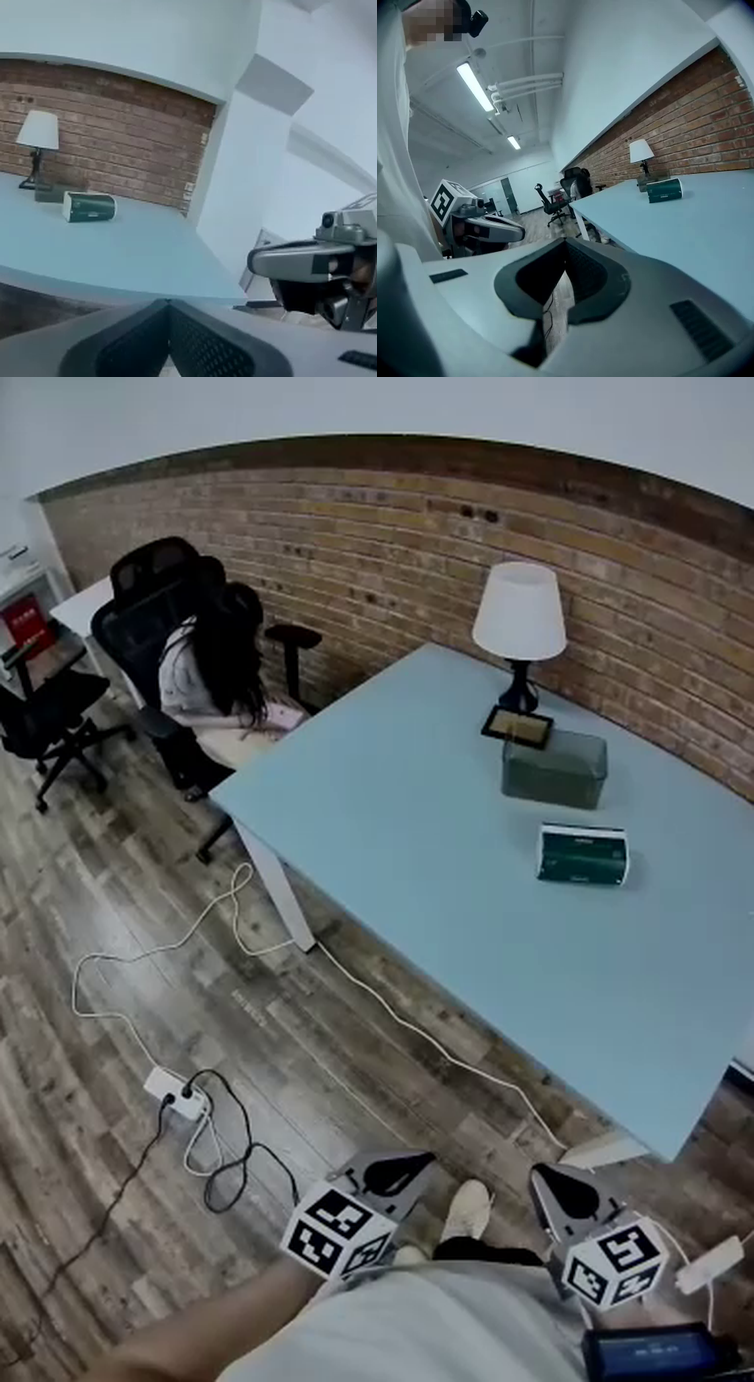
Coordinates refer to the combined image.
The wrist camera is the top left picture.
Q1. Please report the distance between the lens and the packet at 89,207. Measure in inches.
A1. Roughly 22.4 inches from the viewpoint.

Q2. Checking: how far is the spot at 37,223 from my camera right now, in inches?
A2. It's roughly 18.2 inches from the lens.

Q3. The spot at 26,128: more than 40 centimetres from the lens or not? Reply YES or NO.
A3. YES

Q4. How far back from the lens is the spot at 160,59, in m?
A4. Roughly 0.902 metres from the viewpoint.

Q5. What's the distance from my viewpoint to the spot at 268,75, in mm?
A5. I'd estimate 893 millimetres.

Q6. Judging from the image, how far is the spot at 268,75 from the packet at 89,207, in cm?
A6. That's roughly 101.7 centimetres.

